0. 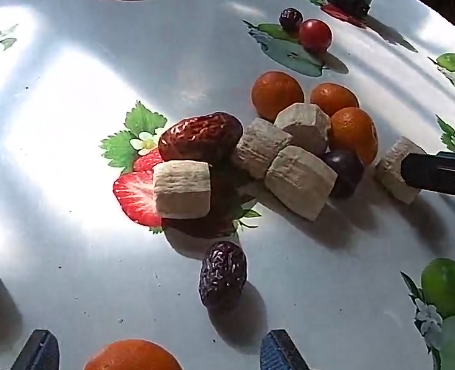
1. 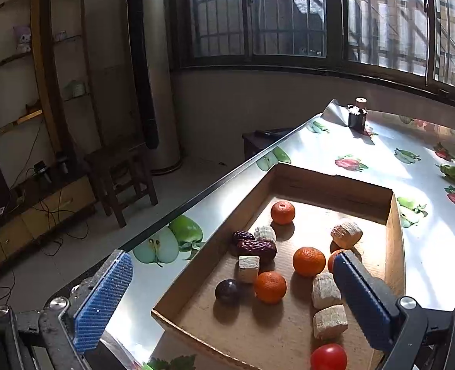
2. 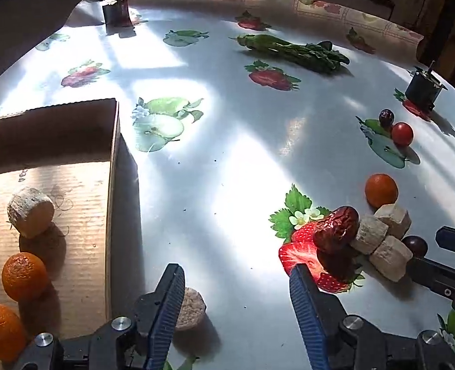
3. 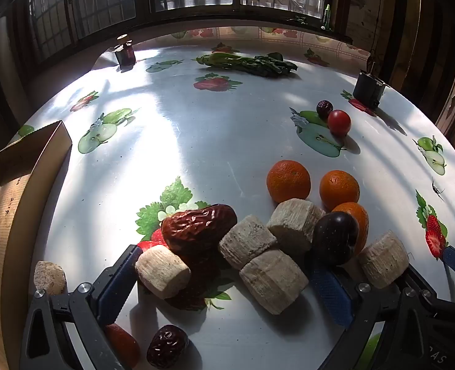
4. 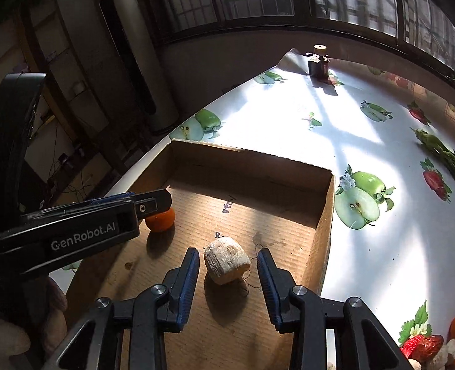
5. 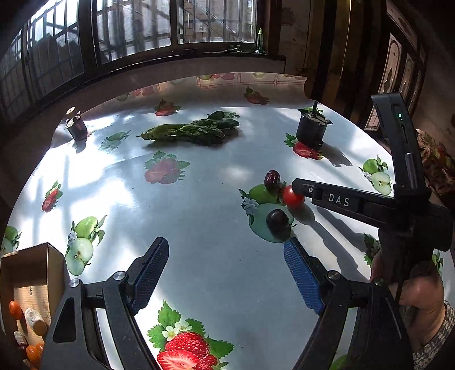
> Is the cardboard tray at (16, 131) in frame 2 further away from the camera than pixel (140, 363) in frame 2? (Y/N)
Y
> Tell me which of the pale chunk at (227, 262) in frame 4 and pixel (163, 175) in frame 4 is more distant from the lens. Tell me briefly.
That's pixel (163, 175) in frame 4.
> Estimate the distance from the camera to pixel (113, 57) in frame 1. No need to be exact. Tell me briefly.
Looks like 59 in.
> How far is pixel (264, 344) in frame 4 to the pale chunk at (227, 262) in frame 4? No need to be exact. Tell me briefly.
Estimated: 3 in.
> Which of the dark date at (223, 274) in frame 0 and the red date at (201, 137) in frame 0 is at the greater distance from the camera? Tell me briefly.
The red date.
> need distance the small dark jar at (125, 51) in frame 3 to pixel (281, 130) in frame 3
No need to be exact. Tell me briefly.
That's roughly 21 in.
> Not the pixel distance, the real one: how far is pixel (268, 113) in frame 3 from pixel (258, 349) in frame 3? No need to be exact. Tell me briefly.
~9 in
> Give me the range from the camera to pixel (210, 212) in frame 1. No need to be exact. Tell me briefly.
Roughly 13 in.
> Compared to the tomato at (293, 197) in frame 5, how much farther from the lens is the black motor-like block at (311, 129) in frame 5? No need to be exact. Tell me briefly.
Just about 4 in.
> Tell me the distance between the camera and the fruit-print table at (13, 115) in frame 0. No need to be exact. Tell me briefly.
It's roughly 7 in from the lens.
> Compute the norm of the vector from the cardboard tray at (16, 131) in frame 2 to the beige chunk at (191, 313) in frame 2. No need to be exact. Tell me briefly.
I'd say 9 in.
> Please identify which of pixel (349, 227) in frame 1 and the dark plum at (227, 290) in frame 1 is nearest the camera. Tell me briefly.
The dark plum at (227, 290) in frame 1 is in front.
